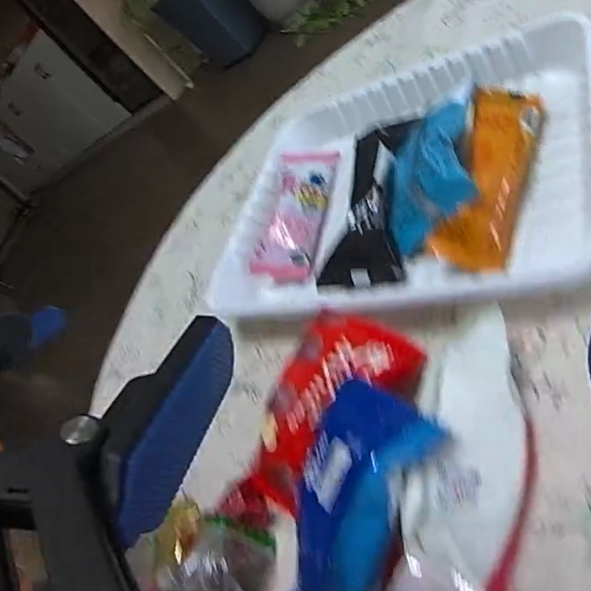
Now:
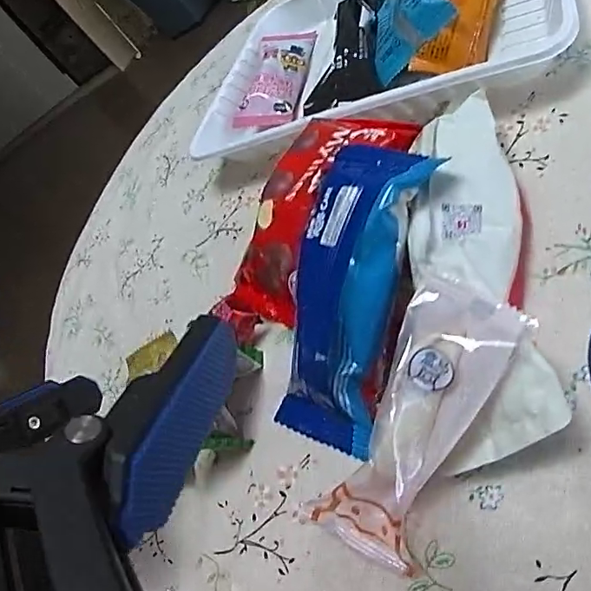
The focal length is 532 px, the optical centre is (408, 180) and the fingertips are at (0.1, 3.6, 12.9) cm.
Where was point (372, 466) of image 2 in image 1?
out of view
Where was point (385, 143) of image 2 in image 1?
[387, 378]
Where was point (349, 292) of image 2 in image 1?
[343, 544]
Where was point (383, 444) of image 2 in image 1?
out of view
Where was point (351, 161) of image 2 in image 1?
[349, 403]
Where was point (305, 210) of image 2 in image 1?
[303, 447]
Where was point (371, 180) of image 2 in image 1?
[368, 433]
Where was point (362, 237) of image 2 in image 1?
[355, 500]
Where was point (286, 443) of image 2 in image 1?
out of view
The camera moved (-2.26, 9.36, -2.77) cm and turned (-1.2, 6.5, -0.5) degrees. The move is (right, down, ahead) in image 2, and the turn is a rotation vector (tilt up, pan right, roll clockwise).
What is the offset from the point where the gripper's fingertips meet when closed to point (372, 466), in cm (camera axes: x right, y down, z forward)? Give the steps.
Same point in image 1: out of view, so can't triangulate
Estimated depth: about 14.9 cm
Right of the camera: about -1.1 cm
Down from the camera: about 8.9 cm
Offset = (right, down, depth) - fingertips = (-1.1, 8.9, 14.9) - (0.1, 3.6, 12.9) = (-1.2, 5.3, 2.0) cm
Between the fingers? no
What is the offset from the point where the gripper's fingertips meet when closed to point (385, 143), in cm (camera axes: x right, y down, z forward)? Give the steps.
Same point in image 1: (387, 378)
Lens distortion: small
Without the rotation = (387, 378) rotated by (1.2, -6.5, 0.5) degrees = (325, 367)
Shift in y = 367 - 143 = 224 px
Pixels from centre = 367 - 180 = 187 px
Depth = (focal length * move down - pixels from centre * move ahead) / shift = (532 * 9.36 - 187 * (-2.77)) / 224 = (4979.52 - (-517.99)) / 224 = 5497.51 / 224 = 24.5 cm
Right of the camera = (x - centre x) * depth / focal length = (385 - 408) * 24.5 / 532 = -1.1 cm
Down from the camera = (y - centre y) * depth / focal length = (143 - 180) * 24.5 / 532 = -1.7 cm
Offset = (right, down, depth) - fingertips = (-1.1, -1.7, 24.5) - (0.1, 3.6, 12.9) = (-1.2, -5.3, 11.6) cm
Between the fingers? no
